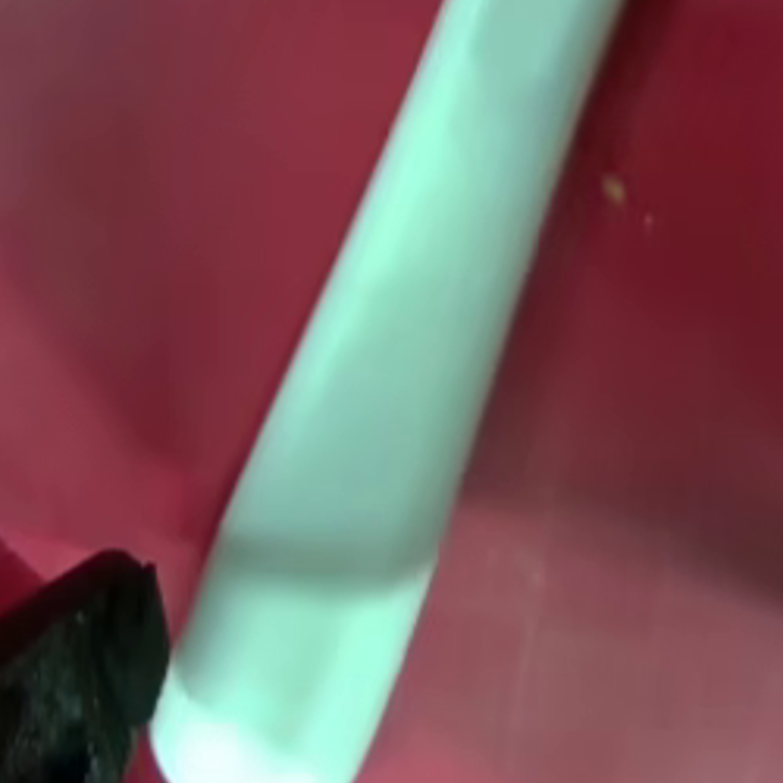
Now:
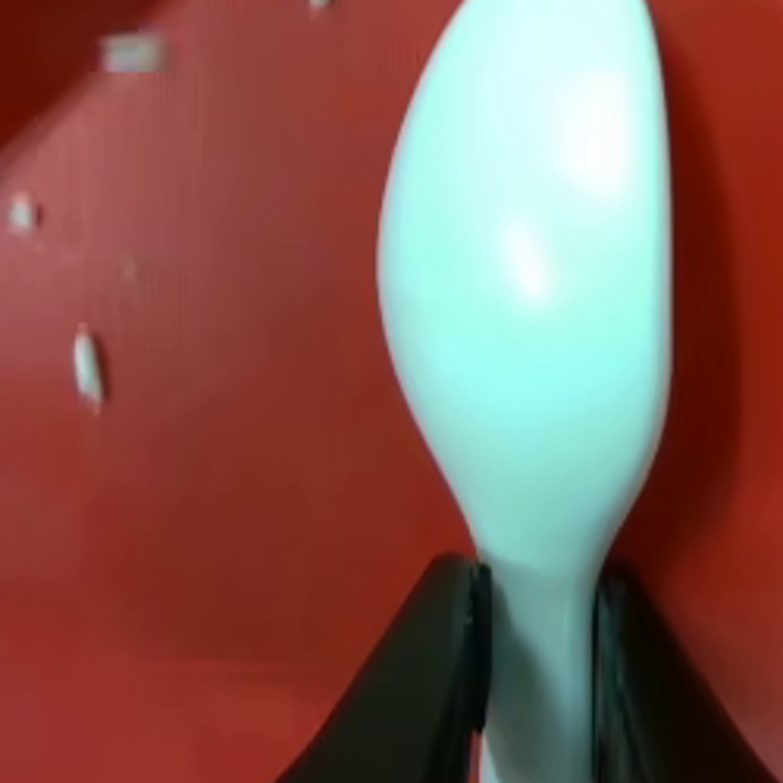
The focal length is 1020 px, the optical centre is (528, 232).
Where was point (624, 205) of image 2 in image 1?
out of view
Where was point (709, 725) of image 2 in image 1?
on the gripper
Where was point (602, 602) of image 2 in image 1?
on the gripper
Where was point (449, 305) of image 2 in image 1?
out of view
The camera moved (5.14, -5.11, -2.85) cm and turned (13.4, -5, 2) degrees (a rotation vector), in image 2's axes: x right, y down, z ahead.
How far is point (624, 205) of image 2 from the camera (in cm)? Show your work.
Same point in image 1: out of view, so can't triangulate
Depth ~ 8.3 cm
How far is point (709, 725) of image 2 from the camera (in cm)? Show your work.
Same point in image 1: it moves with the camera, so can't triangulate
Depth ~ 6.2 cm
